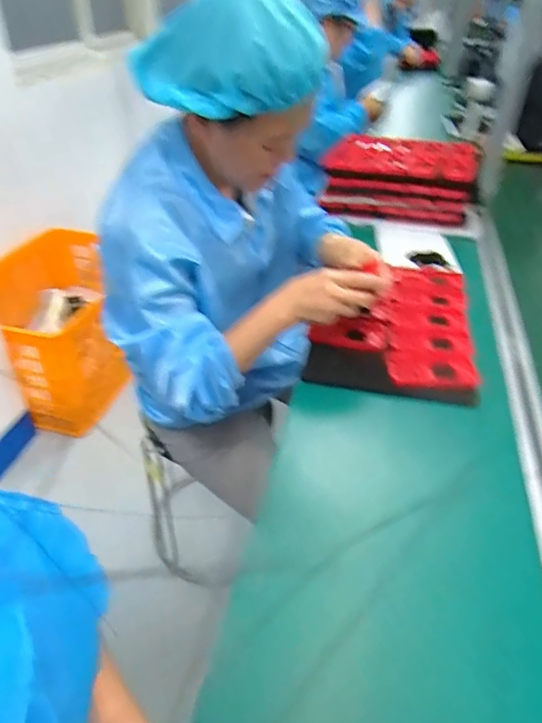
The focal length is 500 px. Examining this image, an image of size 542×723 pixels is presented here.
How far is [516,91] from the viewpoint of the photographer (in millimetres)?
1212

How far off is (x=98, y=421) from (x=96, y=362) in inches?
8.14

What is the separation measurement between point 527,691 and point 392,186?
1015 millimetres

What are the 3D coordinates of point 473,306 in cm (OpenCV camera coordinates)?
(36.2, -9.8, 89.0)

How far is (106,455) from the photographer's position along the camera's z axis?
1.738m

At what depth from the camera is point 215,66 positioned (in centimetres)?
63.2

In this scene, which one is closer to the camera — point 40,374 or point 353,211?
point 353,211

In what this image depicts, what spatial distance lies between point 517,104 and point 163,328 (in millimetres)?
1103

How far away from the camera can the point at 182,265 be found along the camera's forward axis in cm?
68.8

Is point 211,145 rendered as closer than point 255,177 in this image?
Yes

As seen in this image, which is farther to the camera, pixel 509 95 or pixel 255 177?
pixel 509 95

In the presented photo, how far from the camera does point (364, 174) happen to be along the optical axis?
3.912 feet

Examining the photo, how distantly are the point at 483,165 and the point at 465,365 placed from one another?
791 millimetres

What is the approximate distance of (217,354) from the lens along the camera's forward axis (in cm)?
72.1

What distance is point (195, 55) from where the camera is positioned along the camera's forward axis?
0.611 meters

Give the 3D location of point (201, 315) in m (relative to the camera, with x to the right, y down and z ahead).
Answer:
(-0.102, -0.067, 0.724)

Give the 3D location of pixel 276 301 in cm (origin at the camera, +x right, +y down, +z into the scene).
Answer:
(0.7, -8.6, 70.8)

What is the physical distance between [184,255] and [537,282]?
3.768 ft

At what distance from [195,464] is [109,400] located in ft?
2.996

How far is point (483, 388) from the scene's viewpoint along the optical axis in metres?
0.705

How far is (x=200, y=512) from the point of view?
5.015ft

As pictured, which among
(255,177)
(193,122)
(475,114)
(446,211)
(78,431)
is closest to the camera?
(193,122)

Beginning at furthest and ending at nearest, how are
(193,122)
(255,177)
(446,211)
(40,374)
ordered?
1. (40,374)
2. (446,211)
3. (255,177)
4. (193,122)
